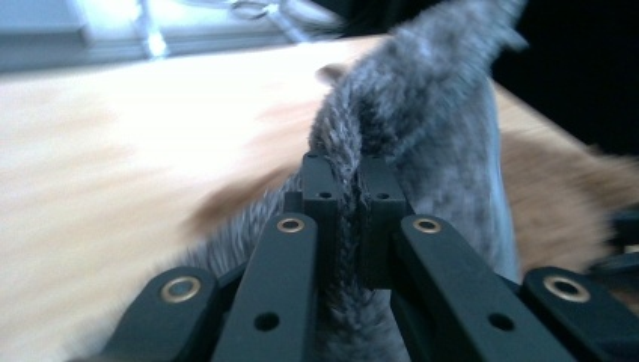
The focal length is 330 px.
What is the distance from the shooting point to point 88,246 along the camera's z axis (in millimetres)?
226

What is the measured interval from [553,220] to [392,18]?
1436 mm

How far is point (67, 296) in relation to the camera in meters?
0.20

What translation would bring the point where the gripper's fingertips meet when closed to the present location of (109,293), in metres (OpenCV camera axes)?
(-0.140, 0.077, 0.101)

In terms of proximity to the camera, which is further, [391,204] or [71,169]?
[71,169]

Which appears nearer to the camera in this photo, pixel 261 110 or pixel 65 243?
pixel 65 243

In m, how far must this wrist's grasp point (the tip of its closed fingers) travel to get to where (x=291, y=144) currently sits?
0.23

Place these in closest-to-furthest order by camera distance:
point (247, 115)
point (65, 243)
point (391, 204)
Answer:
point (391, 204)
point (65, 243)
point (247, 115)

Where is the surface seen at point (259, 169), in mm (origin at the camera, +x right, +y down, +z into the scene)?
(-56, -11, 305)

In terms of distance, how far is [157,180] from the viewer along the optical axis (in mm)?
274

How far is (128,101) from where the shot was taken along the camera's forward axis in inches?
13.03

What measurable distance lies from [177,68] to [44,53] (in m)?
1.43

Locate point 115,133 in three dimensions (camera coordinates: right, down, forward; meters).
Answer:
(-0.188, -0.044, 0.299)

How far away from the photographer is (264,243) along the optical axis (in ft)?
0.23

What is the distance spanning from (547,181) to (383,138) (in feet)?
1.16

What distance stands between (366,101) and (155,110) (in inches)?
11.23

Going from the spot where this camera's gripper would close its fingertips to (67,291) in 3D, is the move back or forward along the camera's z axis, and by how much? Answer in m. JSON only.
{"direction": "forward", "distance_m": 0.097}

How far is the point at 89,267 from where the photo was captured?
8.56 inches

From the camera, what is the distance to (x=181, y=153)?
11.79 inches

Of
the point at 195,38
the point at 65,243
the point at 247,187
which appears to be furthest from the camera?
the point at 195,38

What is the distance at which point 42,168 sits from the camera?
26.1 cm

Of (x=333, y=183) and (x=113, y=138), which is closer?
(x=333, y=183)

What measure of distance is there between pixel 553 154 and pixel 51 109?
1.863 ft

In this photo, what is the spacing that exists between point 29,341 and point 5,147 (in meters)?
0.17

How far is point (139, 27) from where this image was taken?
160.6cm

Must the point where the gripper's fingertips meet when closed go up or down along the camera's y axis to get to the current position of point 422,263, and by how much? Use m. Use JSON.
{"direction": "down", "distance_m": 0.021}

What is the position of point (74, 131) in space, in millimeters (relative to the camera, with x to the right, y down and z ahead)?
(-221, -44, 292)
